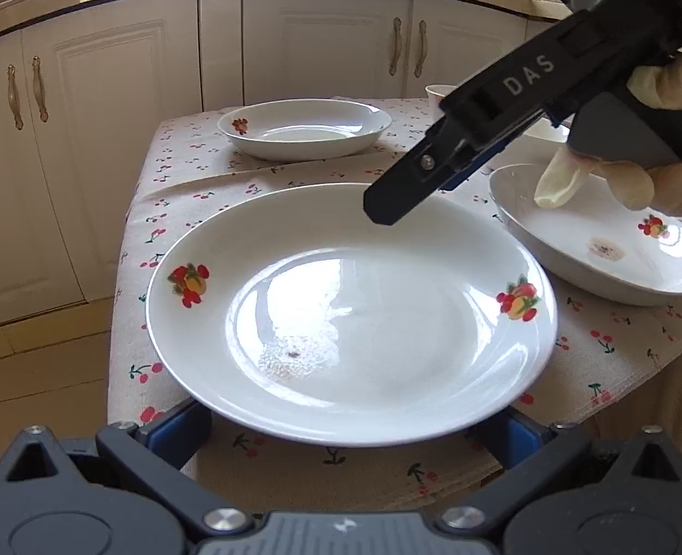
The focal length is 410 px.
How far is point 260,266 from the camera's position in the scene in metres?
0.21

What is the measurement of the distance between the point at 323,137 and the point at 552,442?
406mm

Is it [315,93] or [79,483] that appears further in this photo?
[315,93]

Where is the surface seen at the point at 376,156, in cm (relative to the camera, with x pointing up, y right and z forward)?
(11.6, 3.4, 37.6)

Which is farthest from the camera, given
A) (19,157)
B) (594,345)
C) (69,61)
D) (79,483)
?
(19,157)

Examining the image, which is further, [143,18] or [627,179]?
[143,18]

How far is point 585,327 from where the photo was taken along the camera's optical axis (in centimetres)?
19.2

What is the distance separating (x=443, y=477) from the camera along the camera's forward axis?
12.5cm

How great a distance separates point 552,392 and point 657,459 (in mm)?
93

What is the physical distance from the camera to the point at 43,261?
768 millimetres

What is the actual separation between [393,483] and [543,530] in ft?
0.27

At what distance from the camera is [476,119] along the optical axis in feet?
0.37

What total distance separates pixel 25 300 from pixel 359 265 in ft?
3.23

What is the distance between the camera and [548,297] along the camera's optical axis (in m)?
0.15

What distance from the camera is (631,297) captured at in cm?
18.2

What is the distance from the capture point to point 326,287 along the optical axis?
0.661ft

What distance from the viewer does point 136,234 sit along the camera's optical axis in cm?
26.8

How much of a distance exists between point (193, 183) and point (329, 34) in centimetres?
62.7

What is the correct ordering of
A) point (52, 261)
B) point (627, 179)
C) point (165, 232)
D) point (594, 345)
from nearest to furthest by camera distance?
point (627, 179), point (594, 345), point (165, 232), point (52, 261)

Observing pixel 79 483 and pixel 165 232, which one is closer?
pixel 79 483

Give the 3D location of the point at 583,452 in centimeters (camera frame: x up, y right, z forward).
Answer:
(-3.9, 5.6, 7.5)

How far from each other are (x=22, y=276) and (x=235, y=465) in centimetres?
96.6

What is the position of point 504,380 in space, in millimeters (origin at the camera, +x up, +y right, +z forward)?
(-35, 57, 130)
